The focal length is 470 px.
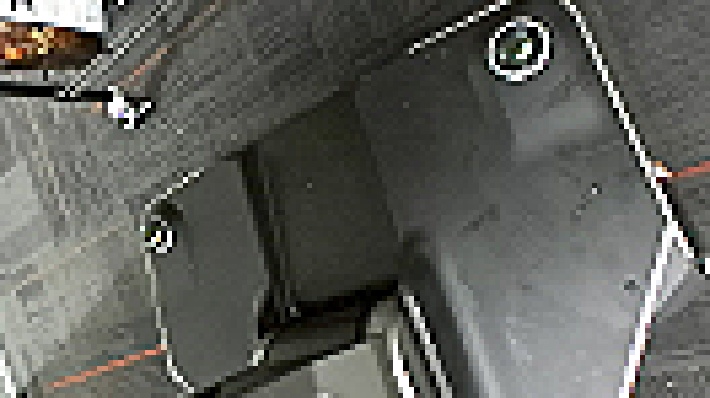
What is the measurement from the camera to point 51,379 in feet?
4.197

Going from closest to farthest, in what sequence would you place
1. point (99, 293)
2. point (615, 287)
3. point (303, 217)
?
point (615, 287), point (303, 217), point (99, 293)

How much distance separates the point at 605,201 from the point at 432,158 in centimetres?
15.3

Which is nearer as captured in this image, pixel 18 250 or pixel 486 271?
pixel 486 271

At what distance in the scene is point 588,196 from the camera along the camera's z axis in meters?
0.408

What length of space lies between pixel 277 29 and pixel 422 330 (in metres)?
0.626

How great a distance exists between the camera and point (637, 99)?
0.632 m

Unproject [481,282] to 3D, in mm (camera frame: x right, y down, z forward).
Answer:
(118, 79, 449)

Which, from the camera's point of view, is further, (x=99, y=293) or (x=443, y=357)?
(x=99, y=293)

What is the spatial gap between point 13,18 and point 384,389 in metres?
0.701

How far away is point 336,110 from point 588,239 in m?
0.311

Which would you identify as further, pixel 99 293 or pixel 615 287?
pixel 99 293

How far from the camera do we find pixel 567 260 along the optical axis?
41.6 centimetres

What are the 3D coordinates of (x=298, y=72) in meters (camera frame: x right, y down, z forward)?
(-0.101, -0.225, 0.839)

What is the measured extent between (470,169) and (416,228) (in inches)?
3.10

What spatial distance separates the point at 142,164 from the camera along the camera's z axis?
103.6 centimetres

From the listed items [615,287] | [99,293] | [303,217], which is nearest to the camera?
[615,287]

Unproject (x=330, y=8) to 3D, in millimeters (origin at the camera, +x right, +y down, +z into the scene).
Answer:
(-42, -321, 798)

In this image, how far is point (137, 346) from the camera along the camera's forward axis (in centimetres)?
110.2

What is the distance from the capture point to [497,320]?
44.1 centimetres

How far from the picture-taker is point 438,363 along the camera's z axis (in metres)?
0.437

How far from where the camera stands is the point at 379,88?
505 millimetres

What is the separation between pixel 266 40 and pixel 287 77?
84 millimetres
